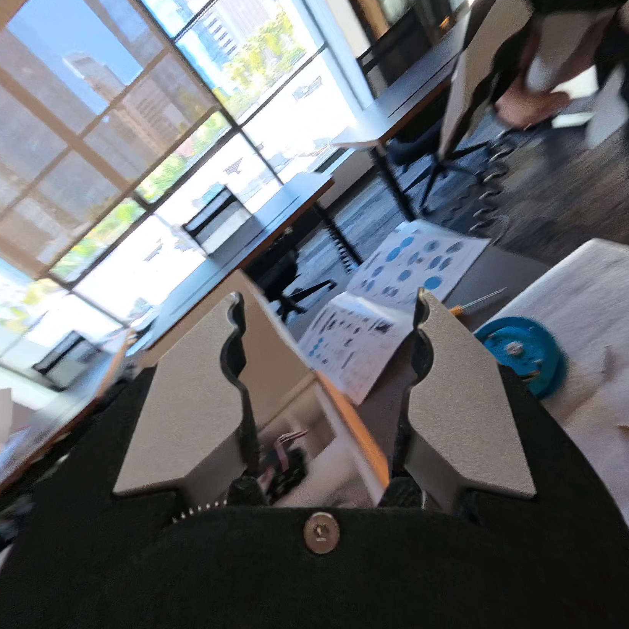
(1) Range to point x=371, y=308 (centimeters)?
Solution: Point x=371, y=308 sits about 67.6 cm away.
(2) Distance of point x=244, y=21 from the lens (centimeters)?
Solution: Close to 286.6 cm.
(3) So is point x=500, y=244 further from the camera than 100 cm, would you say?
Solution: yes
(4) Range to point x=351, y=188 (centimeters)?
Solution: 350.0 cm or so.
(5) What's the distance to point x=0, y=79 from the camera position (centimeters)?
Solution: Roughly 261.5 cm.
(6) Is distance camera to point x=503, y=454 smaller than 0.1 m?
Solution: yes
